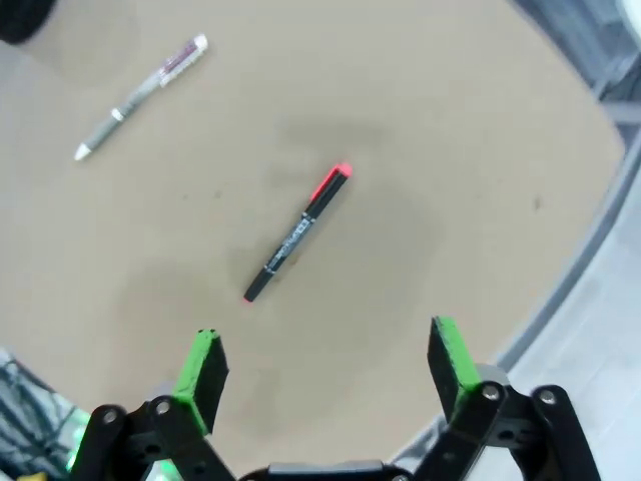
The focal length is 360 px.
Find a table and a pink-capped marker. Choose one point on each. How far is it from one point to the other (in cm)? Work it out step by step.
Table: at (452, 121), depth ≈ 27.3 cm
Pink-capped marker: at (298, 232), depth ≈ 27.7 cm
Gap across the image ≈ 15.5 cm
Depth gap = 27.7 − 27.3 = 0.4 cm
Straight-line distance = √(gap across the image² + depth gap²) = √(15.5² + 0.4²) = 15.5 cm
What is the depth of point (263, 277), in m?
0.28
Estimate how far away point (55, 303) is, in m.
0.28
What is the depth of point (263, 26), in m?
0.24
